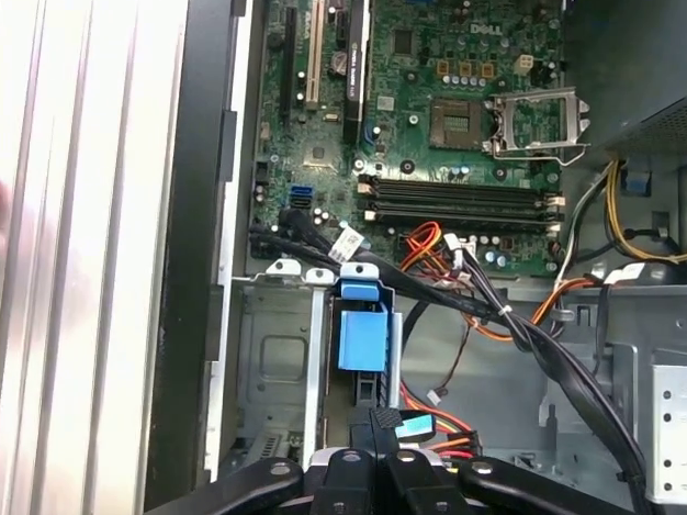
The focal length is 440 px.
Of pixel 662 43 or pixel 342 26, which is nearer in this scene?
pixel 662 43

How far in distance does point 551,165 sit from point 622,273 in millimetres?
118

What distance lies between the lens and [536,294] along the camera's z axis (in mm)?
347

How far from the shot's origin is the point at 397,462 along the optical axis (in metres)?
0.11

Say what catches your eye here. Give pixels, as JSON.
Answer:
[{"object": "loose wires", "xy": [488, 311]}]

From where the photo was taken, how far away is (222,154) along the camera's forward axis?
0.19 metres

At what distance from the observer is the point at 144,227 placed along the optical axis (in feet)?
1.16

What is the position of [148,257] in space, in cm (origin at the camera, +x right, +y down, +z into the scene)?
(-15.9, 0.0, 35.3)

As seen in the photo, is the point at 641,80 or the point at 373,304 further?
the point at 641,80

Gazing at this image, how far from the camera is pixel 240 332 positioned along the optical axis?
0.34m

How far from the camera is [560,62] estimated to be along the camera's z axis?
361mm

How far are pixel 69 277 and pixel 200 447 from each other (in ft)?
0.80

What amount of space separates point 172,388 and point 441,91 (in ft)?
0.98

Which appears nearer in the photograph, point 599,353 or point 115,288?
point 599,353

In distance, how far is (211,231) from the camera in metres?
0.18

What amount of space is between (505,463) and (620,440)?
0.525 feet

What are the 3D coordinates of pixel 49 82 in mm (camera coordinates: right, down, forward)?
(-244, -145, 359)

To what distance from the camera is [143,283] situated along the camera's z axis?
35.1 cm
